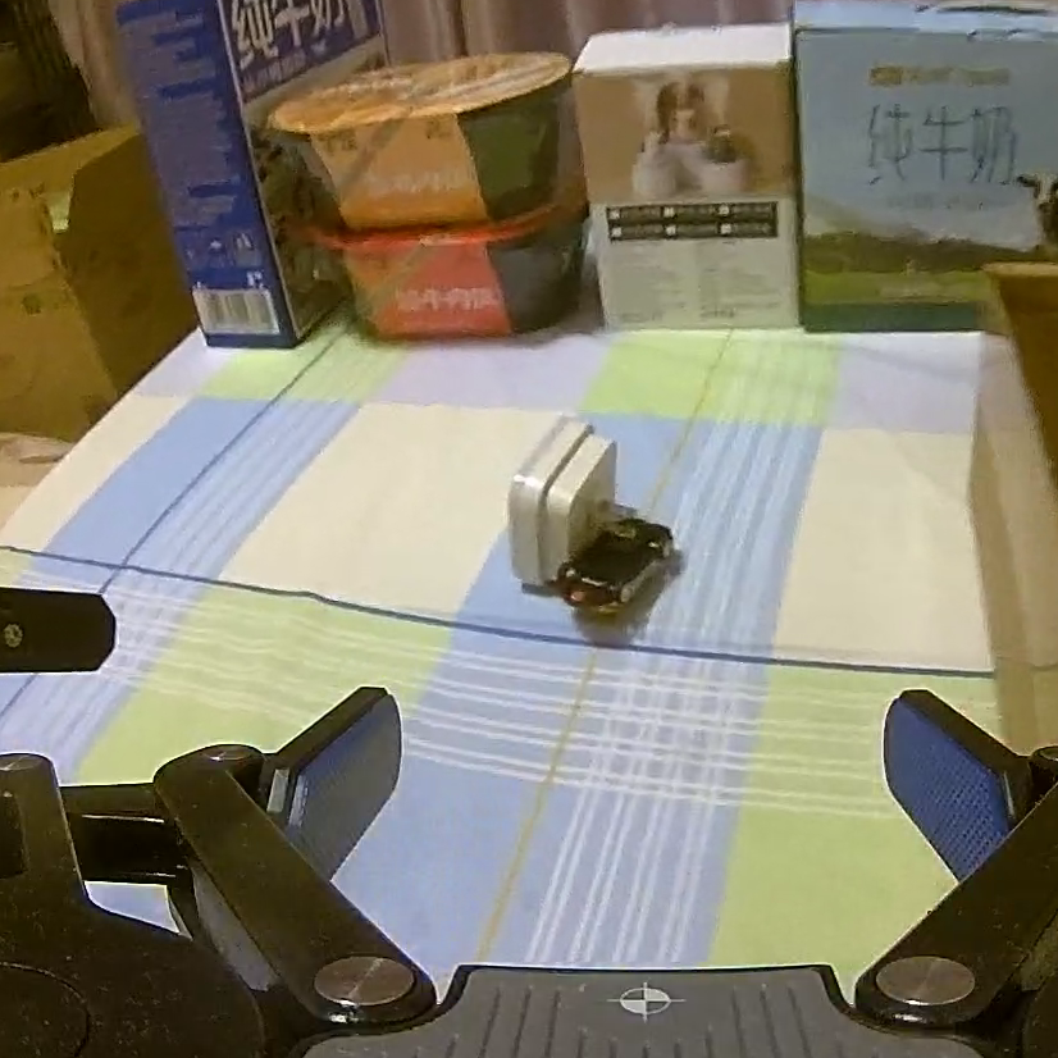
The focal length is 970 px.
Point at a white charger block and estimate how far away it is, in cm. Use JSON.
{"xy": [561, 507], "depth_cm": 41.5}
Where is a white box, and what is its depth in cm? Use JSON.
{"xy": [691, 179], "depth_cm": 57.7}
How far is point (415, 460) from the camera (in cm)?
55.1
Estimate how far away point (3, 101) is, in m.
1.531
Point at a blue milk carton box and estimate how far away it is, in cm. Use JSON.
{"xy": [249, 127], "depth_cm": 58.6}
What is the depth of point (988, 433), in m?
0.399
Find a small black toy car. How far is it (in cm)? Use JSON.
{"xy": [619, 565], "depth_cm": 42.9}
